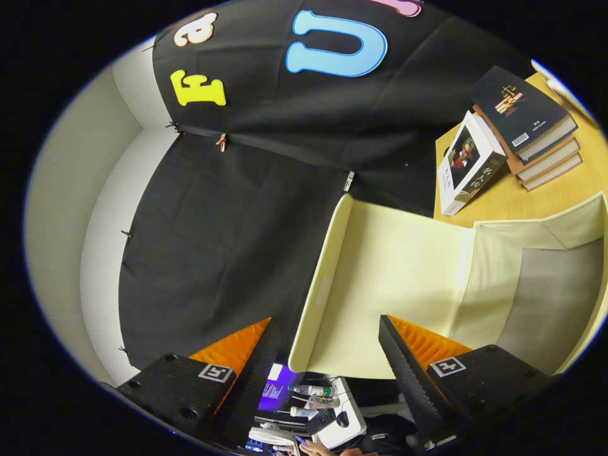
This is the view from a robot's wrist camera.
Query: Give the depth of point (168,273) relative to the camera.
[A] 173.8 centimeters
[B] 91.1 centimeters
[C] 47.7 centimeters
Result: B
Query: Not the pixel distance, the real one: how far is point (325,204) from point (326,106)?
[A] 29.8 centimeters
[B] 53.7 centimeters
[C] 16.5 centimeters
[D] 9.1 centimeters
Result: B
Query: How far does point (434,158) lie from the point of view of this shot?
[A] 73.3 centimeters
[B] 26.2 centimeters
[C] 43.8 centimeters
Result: A
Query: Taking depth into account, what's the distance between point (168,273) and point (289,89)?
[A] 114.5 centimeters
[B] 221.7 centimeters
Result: A
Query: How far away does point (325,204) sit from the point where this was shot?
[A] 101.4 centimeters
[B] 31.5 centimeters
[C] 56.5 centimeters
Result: A
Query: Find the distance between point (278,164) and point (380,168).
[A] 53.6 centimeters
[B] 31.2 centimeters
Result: A
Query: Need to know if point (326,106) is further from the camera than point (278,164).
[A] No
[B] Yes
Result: A
